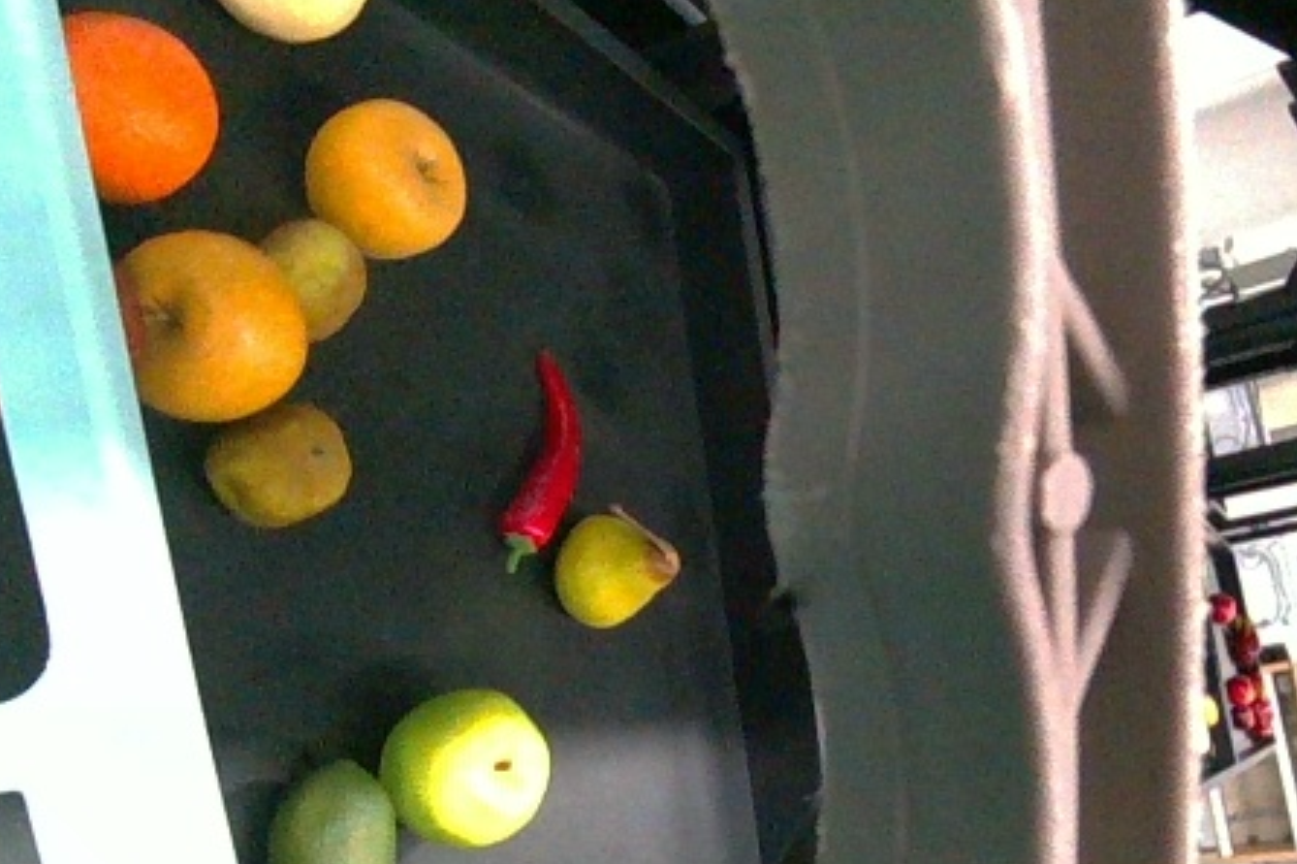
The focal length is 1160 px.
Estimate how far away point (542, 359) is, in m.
0.779
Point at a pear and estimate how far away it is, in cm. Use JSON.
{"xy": [612, 565], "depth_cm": 73.7}
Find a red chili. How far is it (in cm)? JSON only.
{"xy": [536, 513], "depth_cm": 72.0}
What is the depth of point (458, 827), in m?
0.570
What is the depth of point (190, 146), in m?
0.496
